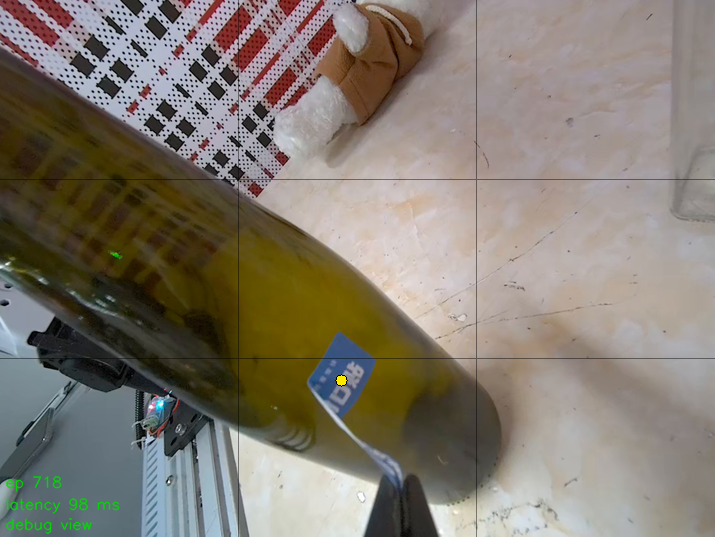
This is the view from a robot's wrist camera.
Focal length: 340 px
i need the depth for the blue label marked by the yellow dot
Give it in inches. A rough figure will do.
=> 4 inches.
